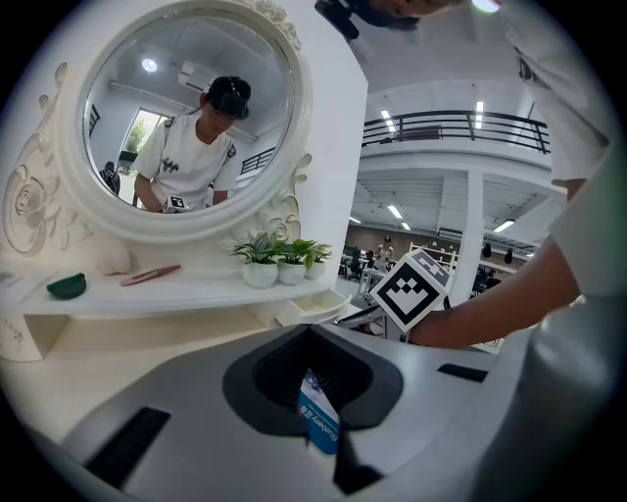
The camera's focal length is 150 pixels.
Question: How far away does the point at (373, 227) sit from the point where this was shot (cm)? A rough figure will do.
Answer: about 524 centimeters

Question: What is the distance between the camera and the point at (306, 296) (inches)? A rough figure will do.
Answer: about 13 inches

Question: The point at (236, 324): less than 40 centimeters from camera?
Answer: yes

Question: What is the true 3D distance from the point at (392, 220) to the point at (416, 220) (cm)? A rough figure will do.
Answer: about 84 centimeters

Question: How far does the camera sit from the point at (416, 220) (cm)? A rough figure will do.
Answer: about 428 centimeters

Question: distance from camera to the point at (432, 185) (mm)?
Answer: about 2436 millimeters

